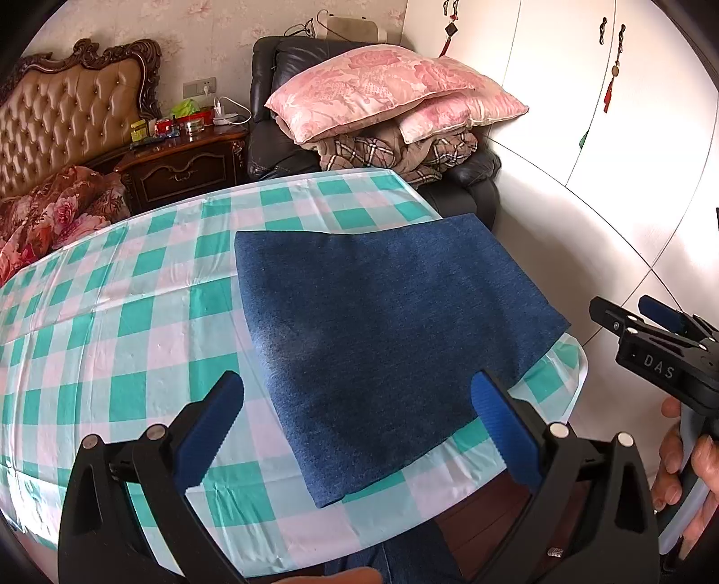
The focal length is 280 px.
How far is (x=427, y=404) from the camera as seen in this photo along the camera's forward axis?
0.707ft

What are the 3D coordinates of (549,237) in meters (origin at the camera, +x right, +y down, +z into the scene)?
(0.689, -0.212, 0.812)

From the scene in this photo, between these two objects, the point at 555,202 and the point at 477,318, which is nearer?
the point at 477,318

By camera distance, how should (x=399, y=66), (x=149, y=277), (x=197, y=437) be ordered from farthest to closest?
(x=399, y=66), (x=149, y=277), (x=197, y=437)

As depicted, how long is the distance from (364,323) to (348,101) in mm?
650

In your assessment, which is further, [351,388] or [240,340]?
[240,340]

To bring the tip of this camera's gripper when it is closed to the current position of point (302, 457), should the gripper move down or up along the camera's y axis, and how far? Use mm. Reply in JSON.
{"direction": "down", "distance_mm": 83}

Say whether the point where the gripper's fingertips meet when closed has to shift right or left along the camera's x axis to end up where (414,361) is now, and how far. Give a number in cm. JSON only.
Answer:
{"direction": "right", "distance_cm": 5.0}

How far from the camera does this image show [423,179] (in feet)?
2.642

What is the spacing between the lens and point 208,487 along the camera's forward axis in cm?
16.9

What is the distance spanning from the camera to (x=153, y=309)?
0.919ft

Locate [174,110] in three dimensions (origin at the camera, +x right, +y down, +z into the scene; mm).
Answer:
(-888, -891, 879)

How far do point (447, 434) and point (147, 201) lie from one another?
1246 mm

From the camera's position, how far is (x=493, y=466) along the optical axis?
19.4 centimetres

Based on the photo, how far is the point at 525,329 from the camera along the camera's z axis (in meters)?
0.269

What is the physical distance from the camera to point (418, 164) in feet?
2.606

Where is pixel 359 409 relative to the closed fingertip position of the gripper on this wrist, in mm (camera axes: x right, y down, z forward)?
(0, 54, 74)

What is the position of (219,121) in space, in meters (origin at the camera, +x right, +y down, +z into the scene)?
(-0.617, -0.775, 0.931)

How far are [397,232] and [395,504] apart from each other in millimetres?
305

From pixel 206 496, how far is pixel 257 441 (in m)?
0.074

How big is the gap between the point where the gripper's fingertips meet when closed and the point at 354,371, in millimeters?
101

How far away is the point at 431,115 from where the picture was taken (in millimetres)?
704

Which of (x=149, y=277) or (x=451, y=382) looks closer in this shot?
(x=451, y=382)

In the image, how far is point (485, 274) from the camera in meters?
0.319

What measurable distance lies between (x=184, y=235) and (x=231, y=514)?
1.318 ft

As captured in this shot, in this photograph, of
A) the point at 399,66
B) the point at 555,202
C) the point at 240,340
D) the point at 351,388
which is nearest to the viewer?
the point at 351,388

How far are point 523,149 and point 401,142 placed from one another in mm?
478
